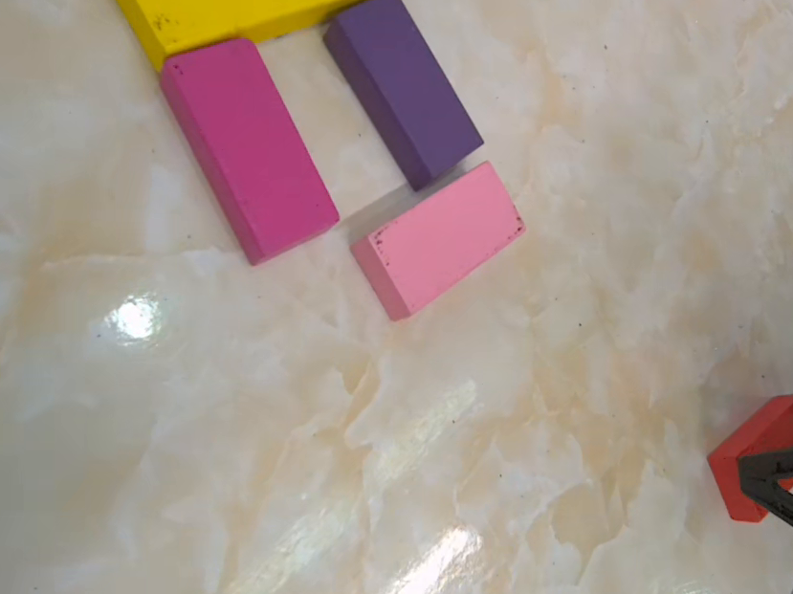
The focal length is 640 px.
i need the depth for the orange block located at (781, 426)
A rough figure will do. Answer in a sentence.
The depth at the orange block located at (781, 426) is 294 millimeters.
How wide does the purple block located at (410, 102) measure? A rough figure will do. Answer in a sentence.
From the image, the width of the purple block located at (410, 102) is estimated at 31 millimeters.
Before the grasp: does the pink block located at (257, 166) fit within a 10 millimeters grip aperture?
No.
Compare the purple block located at (410, 102) with the pink block located at (257, 166): which one is closer to the camera? Answer in a sentence.
Between the purple block located at (410, 102) and the pink block located at (257, 166), the one that comes first in depth is the pink block.
